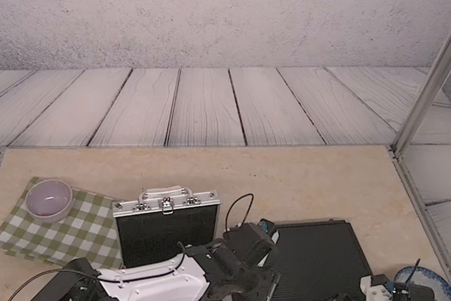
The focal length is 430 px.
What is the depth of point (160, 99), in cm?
114.5
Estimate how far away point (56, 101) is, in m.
1.156
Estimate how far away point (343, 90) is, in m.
1.130
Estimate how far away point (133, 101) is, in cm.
115.3
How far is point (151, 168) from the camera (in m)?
1.196
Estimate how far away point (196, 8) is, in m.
0.962
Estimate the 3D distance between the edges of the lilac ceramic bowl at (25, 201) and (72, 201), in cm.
12.2
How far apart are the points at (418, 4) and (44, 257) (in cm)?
101.1
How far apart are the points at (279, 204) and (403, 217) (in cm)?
30.8
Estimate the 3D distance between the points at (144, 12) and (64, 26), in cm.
18.7
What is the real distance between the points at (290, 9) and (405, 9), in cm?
25.4
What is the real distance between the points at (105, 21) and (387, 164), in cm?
85.0
